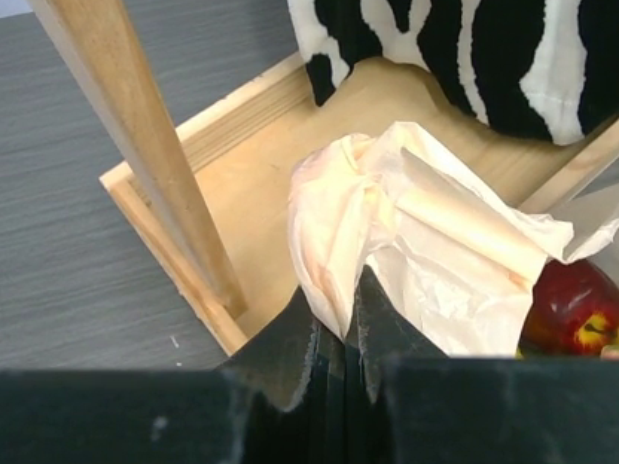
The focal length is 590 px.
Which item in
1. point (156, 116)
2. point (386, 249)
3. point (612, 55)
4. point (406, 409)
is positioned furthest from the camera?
point (612, 55)

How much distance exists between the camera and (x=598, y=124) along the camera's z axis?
0.44 metres

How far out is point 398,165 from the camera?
0.15 metres

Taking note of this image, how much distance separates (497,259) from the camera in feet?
0.53

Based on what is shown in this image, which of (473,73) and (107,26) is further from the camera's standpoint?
(473,73)

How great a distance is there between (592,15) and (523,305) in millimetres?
298

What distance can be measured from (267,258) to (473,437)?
43.4 centimetres

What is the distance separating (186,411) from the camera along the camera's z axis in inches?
1.33

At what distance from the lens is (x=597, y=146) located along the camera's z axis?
1.435ft

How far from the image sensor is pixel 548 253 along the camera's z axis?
165 mm

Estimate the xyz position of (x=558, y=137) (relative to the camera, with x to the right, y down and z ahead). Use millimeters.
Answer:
(203, -77, 458)

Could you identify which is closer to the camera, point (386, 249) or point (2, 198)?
point (386, 249)

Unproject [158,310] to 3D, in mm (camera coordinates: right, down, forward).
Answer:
(-114, 59, 456)

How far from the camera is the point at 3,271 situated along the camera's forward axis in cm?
47.5

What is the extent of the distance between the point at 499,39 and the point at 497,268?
11.75 inches

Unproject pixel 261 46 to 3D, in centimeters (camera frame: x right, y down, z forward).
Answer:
(-4.6, -17.8, 55.9)

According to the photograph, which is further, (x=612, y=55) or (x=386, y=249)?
(x=612, y=55)

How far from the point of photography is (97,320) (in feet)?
1.49

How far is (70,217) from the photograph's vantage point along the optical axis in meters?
0.49

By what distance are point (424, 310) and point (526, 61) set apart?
324 mm

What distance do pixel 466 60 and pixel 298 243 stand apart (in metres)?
0.36

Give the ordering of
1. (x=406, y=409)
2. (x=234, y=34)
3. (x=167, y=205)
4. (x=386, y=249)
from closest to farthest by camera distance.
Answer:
(x=406, y=409) → (x=386, y=249) → (x=167, y=205) → (x=234, y=34)

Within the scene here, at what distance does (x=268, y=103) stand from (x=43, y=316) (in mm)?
240
